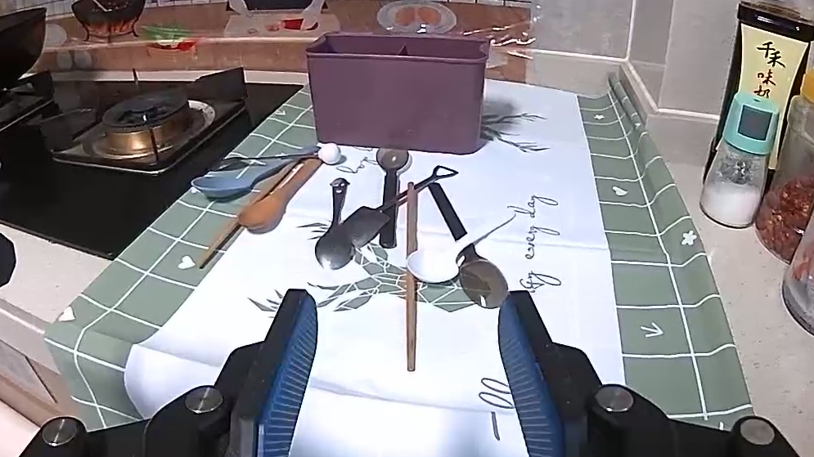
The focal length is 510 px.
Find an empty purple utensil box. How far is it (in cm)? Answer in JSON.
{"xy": [398, 93], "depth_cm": 50.9}
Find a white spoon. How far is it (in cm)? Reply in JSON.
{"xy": [434, 266], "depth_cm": 36.2}
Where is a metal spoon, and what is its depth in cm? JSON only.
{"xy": [338, 242], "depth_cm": 39.2}
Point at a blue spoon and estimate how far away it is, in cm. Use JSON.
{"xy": [230, 183], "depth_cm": 46.9}
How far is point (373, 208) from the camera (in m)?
0.43
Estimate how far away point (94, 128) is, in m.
0.59
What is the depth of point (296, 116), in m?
0.62
